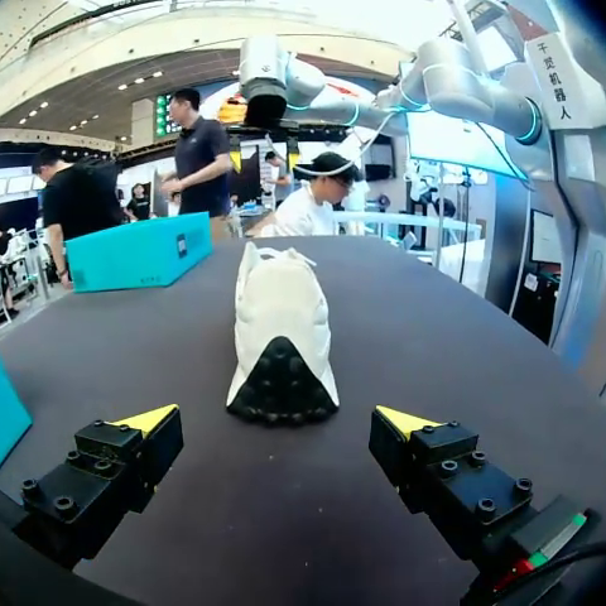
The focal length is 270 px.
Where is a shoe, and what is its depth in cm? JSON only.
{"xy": [284, 384], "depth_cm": 17.2}
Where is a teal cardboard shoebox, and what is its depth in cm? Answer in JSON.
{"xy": [144, 253], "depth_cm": 51.2}
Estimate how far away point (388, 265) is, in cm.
63.2
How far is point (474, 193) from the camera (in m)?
2.37
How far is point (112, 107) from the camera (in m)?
4.25
